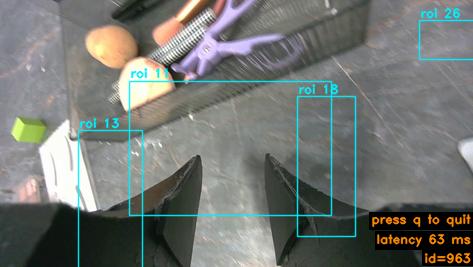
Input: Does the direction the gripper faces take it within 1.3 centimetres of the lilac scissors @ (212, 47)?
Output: No
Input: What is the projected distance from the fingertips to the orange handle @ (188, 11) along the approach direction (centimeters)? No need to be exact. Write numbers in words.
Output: Thirteen centimetres
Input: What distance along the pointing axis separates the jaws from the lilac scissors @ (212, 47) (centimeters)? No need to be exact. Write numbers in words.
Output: Eight centimetres
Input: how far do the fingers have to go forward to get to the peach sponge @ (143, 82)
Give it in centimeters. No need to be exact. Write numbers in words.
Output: Eight centimetres
